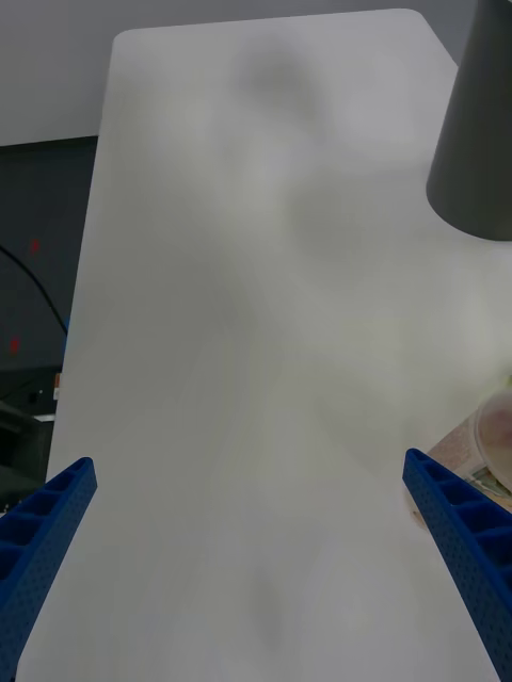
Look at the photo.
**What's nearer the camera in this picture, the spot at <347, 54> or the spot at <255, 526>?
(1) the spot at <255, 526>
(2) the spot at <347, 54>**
1

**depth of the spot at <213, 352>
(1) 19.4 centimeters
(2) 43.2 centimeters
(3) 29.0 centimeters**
2

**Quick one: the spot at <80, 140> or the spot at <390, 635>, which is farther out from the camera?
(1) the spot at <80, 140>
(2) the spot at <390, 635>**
1

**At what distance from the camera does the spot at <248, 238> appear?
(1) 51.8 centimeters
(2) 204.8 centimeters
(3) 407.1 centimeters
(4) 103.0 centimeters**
1

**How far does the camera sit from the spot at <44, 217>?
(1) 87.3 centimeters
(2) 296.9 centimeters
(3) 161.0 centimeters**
3

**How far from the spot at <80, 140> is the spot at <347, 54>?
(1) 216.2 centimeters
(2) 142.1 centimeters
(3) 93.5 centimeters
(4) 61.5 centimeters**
2

